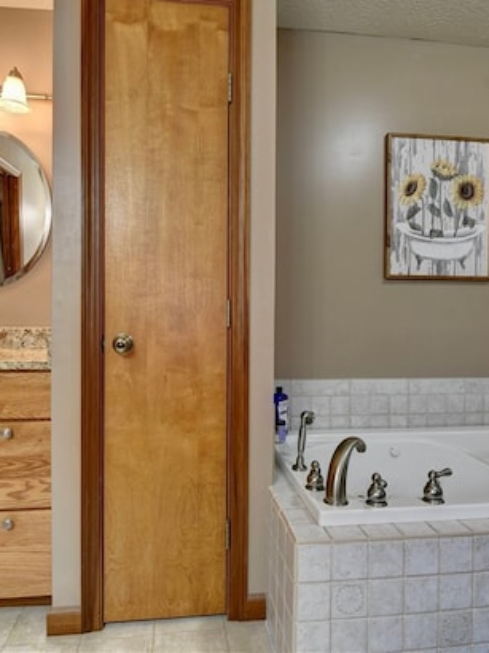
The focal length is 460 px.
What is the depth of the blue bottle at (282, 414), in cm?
197.2
